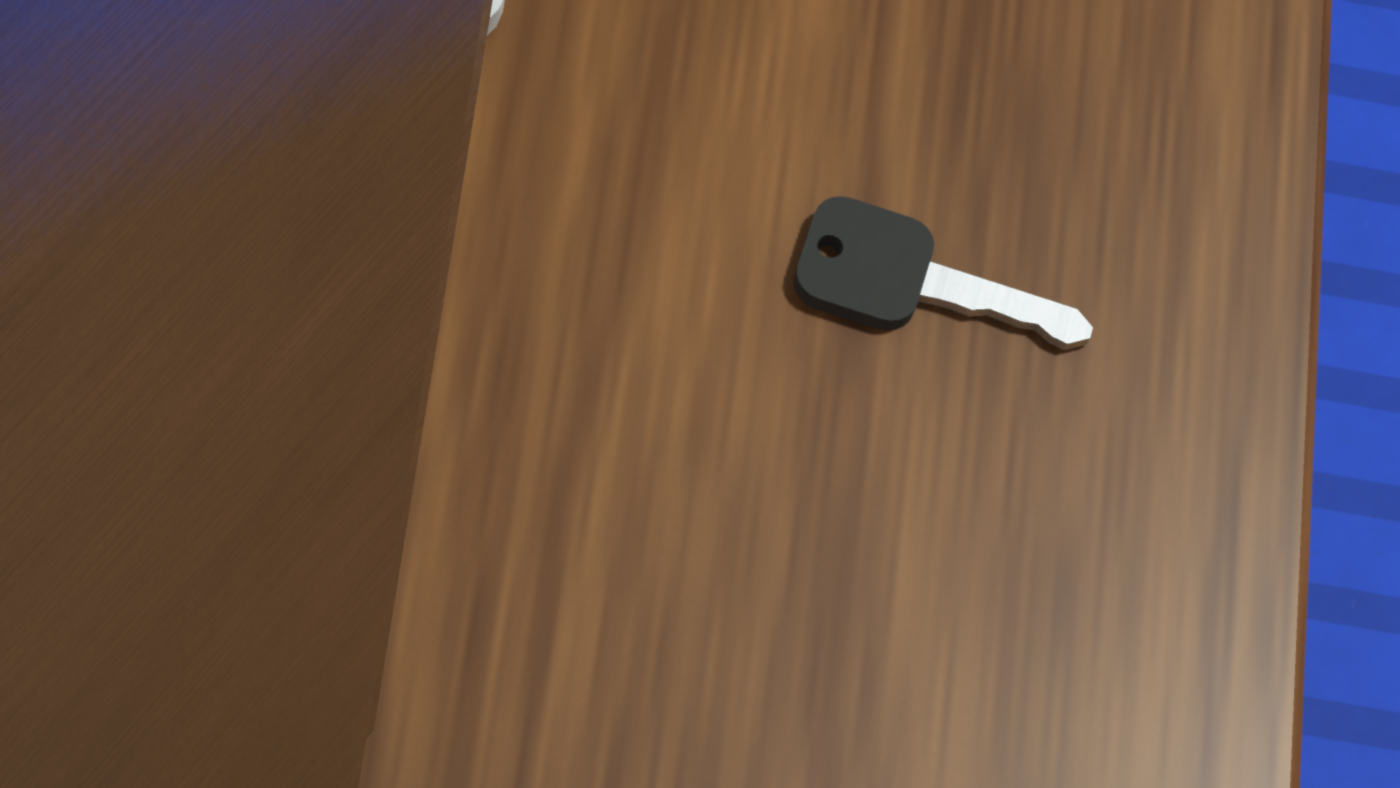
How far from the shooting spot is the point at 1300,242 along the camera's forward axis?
57.7cm

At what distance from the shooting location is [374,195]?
35.1 cm

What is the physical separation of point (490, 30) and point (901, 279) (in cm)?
7.5

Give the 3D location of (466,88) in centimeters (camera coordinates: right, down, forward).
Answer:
(-2.3, -2.9, 35.7)

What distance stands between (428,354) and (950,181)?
6.74 inches

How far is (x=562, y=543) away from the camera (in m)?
0.533

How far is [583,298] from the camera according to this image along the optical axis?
1.816 ft

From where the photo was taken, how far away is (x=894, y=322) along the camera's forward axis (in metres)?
0.556

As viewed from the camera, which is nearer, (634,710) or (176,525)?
(176,525)

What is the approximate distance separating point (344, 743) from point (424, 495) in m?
0.058

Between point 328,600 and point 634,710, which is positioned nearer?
point 328,600

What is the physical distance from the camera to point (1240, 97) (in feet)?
1.930

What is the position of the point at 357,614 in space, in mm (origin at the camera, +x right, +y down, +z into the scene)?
(-42, 27, 448)

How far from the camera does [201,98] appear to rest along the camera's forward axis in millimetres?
295

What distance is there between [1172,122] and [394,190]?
9.91 inches

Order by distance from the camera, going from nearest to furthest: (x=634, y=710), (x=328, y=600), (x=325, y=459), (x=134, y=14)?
(x=134, y=14) → (x=325, y=459) → (x=328, y=600) → (x=634, y=710)

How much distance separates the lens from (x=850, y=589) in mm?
536
